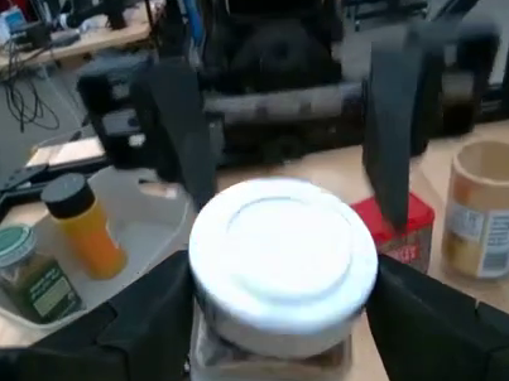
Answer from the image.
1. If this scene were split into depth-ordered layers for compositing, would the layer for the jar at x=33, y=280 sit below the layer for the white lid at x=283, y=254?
Yes.
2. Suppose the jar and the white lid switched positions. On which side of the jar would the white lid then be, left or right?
Left.
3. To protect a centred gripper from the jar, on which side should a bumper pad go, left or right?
Left.
